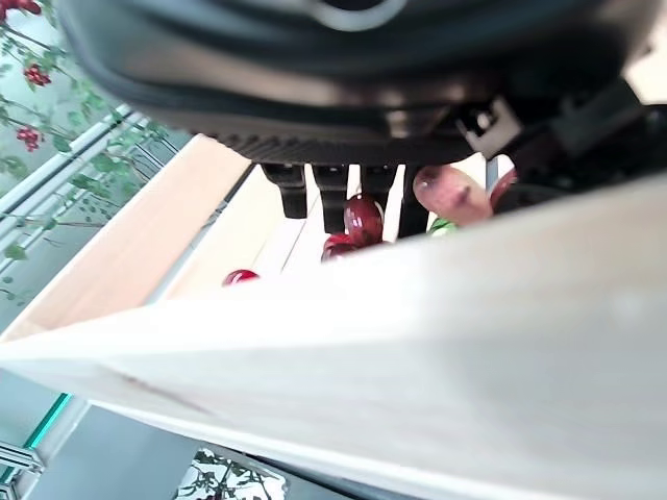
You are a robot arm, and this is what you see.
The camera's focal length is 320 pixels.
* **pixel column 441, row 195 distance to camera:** 9.3 centimetres
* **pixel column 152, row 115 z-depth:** 6.1 centimetres
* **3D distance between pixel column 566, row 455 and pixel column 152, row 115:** 11.2 centimetres
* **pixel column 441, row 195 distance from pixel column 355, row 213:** 3.8 centimetres
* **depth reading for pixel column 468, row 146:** 6.6 centimetres
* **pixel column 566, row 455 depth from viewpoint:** 7.0 centimetres
